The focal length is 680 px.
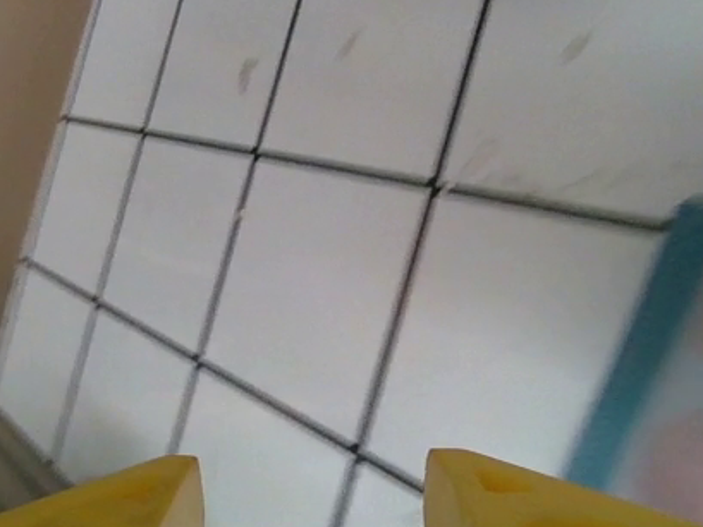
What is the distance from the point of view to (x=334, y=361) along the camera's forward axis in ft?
0.863

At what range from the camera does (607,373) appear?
0.656 ft

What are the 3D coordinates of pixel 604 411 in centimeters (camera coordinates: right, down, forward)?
(7.1, 4.2, 19.9)

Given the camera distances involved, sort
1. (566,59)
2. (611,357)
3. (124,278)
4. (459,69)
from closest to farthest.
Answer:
(611,357), (566,59), (459,69), (124,278)

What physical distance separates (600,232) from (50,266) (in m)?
0.339

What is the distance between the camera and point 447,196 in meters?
0.242

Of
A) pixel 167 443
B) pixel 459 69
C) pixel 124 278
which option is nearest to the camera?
pixel 459 69

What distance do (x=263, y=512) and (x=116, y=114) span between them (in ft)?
0.820

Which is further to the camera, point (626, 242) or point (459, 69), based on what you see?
point (459, 69)

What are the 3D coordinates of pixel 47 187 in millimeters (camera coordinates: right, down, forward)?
(-206, -51, 442)

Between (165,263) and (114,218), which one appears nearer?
(165,263)

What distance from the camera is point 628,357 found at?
0.197 m

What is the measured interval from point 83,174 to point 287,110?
17.9 cm

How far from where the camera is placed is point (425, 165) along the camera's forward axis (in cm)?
25.0

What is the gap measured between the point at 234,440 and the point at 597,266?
16.6 centimetres

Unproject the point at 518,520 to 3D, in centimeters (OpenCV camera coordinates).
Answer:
(1.7, 2.7, 7.2)

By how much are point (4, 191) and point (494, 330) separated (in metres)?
0.411

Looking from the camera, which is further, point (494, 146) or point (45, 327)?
point (45, 327)

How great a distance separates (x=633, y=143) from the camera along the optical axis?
205 millimetres

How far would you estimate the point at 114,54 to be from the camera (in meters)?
0.409

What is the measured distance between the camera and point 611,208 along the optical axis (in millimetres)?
206

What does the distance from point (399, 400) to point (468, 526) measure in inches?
6.76

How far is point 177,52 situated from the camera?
364mm
